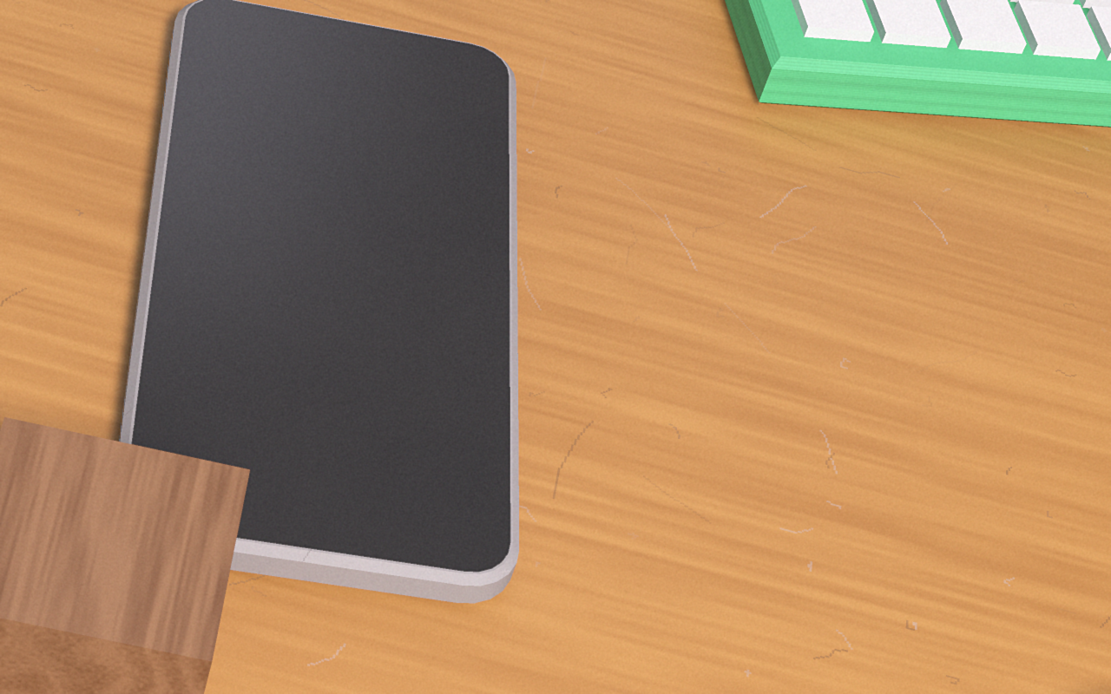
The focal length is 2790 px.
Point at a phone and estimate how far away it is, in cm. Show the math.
Location: (338, 296)
Opposite edges: (140, 274), (517, 323)
Apparent span = √((517 − 140)² + (323 − 274)²) = 380 px
True span ≈ 7.4 cm
Distance from the camera = focal length × true span ÷ apparent span = 2790 × 7.4 ÷ 380 = 54.3 cm
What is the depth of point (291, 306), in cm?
53.7
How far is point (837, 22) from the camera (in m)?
0.629
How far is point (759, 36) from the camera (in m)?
0.628
